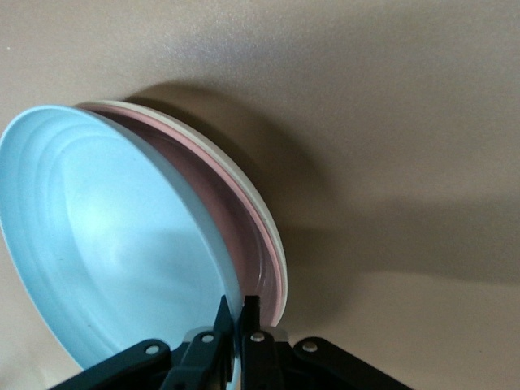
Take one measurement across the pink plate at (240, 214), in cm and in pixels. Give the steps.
True size ≈ 12.4 cm
Edges: (129, 103), (286, 288)
Apparent size = √((286 - 129)² + (288 - 103)²) = 243 px
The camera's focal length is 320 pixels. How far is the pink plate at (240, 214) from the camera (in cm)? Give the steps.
Distance from the camera = focal length × true size / apparent size = 320 × 12.4 / 243 = 16.3 cm
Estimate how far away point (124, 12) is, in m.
0.16
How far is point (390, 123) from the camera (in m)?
0.14
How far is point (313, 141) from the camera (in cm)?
15.4
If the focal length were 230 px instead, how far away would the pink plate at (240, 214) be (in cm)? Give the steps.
Distance from the camera = focal length × true size / apparent size = 230 × 12.4 / 243 = 11.7 cm
